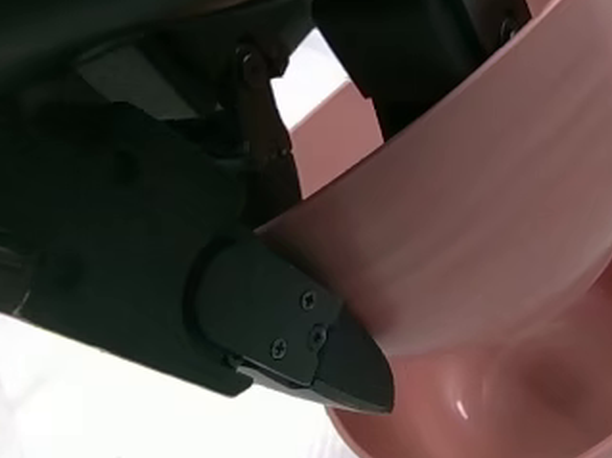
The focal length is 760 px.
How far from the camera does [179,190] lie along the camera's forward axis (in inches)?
4.10

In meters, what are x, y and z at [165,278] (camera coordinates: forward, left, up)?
(0.104, 0.018, -0.006)

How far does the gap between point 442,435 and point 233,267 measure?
0.530 feet

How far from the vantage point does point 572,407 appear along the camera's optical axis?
0.800ft

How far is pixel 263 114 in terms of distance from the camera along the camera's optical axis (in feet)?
0.456

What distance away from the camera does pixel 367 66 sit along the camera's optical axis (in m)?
0.134

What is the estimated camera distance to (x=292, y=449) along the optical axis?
0.998 ft

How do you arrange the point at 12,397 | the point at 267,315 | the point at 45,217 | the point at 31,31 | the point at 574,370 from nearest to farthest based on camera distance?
the point at 31,31 → the point at 45,217 → the point at 267,315 → the point at 574,370 → the point at 12,397

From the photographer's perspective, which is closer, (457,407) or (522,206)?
(522,206)

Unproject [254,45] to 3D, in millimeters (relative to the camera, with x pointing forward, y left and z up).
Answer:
(131, 9, 32)

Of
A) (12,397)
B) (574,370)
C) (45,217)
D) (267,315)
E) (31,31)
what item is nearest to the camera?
(31,31)

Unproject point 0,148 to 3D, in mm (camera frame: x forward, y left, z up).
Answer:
(87, 32, 9)

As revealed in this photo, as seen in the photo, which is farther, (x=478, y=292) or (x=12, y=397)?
(x=12, y=397)

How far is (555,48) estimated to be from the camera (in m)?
0.113

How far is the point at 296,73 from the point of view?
515 mm

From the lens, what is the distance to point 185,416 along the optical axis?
0.348 metres

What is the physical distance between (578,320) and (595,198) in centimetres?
14.2

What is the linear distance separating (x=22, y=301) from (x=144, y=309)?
1.5 cm

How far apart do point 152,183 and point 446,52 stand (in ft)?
0.171

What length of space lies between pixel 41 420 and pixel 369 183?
0.324 meters

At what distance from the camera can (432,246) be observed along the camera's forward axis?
0.406ft

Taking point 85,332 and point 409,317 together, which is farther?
point 409,317
